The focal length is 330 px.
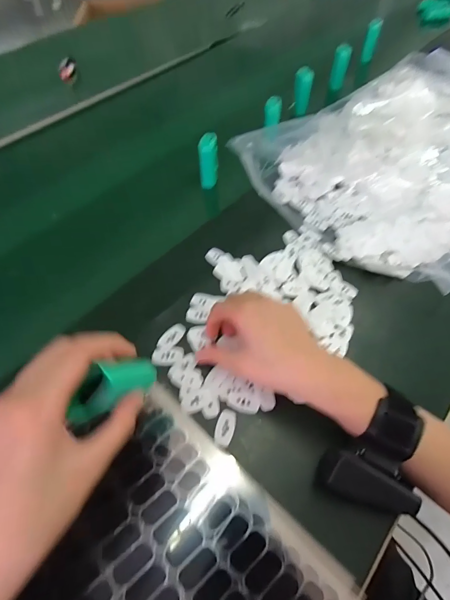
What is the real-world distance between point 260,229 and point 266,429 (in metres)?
0.255

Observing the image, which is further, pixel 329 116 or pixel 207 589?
pixel 329 116

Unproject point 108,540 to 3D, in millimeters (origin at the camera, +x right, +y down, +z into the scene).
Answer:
(-89, 183, 255)

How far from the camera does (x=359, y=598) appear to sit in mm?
240

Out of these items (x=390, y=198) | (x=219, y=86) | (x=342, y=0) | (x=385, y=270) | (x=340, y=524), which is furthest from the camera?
(x=342, y=0)

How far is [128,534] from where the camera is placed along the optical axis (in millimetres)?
255

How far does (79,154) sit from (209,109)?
11.46 inches

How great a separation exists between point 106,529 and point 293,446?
0.167 metres

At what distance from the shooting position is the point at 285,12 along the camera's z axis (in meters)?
1.020

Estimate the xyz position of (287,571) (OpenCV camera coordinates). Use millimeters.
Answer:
(46, 200, 245)

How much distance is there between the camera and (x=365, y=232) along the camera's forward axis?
1.356ft

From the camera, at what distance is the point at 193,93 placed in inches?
27.23

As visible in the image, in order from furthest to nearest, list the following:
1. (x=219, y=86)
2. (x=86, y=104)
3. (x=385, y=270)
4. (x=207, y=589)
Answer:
(x=219, y=86), (x=86, y=104), (x=385, y=270), (x=207, y=589)

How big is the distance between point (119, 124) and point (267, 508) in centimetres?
68.4

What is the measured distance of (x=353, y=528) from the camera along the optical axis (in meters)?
0.271

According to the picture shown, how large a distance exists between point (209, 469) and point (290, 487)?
0.072 metres

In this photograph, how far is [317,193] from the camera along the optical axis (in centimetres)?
46.3

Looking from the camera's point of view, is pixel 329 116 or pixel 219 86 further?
pixel 219 86

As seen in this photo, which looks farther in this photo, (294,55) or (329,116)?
(294,55)

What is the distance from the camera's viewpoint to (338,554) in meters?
0.262

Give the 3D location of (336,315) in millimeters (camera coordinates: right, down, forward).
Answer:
(122, 17, 367)

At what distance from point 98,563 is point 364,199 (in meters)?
0.478

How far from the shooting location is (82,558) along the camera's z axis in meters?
0.250
